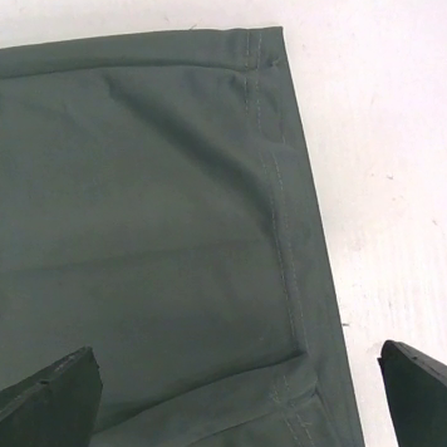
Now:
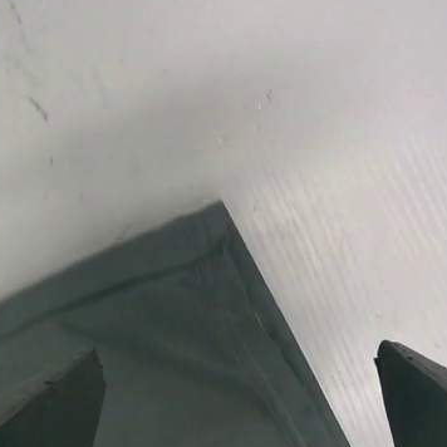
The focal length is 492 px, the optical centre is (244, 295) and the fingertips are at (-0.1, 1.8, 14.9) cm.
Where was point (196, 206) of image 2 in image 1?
[259, 24]
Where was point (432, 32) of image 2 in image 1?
out of view
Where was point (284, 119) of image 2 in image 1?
out of view
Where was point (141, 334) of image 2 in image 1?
[176, 114]
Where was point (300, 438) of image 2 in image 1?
[292, 262]
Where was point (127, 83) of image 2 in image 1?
out of view
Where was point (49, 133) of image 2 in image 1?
out of view
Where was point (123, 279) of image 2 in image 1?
[177, 60]
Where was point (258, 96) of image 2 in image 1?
out of view
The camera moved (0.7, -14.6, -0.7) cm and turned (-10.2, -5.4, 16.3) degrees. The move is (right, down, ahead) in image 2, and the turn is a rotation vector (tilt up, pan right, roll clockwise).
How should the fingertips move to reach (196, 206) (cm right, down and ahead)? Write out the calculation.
In image 1: (259, 24)
Lens distortion: small
Corrected for the turn = (259, 24) rotated by (10.2, 5.4, -16.3) degrees = (210, -102)
Parallax in y = -102 − 206 = -308 px
Pixels from centre = -102 − 295 = -397 px
Depth = (focal length × move down − pixels from centre × move ahead) ÷ parallax = (492 × (-14.6) − (-397) × (-0.7)) ÷ (-308) = (-7183.2 − 277.9) ÷ (-308) = -7461.1 ÷ (-308) = 24.2 cm
Right of the camera = (x − centre x) × depth ÷ focal length = (196 − 244) × 24.2 ÷ 492 = -2.4 cm
Down from the camera = (y − centre y) × depth ÷ focal length = (206 − 295) × 24.2 ÷ 492 = -4.4 cm
Offset = (right, down, depth) − fingertips = (-2.4, -4.4, 24.2) − (-0.1, 1.8, 14.9) = (-2.3, -6.2, 9.3) cm
Would the fingertips close on that exact spot? no
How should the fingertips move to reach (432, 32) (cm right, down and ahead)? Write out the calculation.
In image 1: out of view, so can't triangulate
Estimated depth ≈ 23.8 cm
Right of the camera ≈ 9.2 cm
Down from the camera ≈ -12.9 cm
Offset = (right, down, depth) − fingertips = (9.2, -12.9, 23.8) − (-0.1, 1.8, 14.9) = (9.3, -14.7, 8.9) cm
Would the fingertips close on that exact spot? no
